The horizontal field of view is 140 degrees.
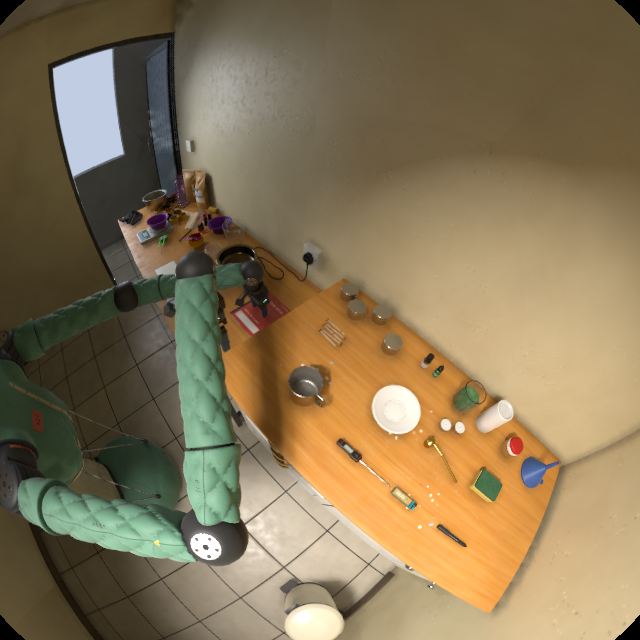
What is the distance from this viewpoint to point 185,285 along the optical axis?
1.423ft

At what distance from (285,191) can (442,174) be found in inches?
26.56

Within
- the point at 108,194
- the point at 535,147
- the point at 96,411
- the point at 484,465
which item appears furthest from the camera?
the point at 108,194

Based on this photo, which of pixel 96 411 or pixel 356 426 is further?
pixel 96 411

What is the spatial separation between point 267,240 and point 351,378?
0.89 metres

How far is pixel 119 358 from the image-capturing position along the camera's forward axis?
1586 mm

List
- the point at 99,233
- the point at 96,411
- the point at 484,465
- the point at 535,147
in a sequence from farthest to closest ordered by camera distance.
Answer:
the point at 99,233
the point at 96,411
the point at 484,465
the point at 535,147

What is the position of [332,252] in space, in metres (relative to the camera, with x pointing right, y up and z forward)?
(0.049, 0.266, 1.009)

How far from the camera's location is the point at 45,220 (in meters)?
1.03

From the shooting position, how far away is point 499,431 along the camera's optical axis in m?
0.67

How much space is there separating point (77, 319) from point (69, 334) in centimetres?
6.4

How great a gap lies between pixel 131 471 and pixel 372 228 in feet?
5.29

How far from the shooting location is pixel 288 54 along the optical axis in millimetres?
578

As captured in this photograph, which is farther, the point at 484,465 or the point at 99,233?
the point at 99,233

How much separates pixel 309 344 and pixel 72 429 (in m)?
0.90

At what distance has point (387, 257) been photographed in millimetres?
827

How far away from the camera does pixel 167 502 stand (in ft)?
3.17

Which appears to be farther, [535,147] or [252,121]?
[252,121]

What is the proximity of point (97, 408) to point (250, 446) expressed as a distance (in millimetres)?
1175

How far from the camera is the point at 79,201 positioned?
3.899ft

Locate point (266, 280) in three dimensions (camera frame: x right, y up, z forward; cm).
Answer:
(-24.8, 18.3, 119.0)

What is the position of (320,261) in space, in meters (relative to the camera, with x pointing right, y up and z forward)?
(0.002, 0.244, 1.076)

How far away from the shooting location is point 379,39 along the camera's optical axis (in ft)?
1.29
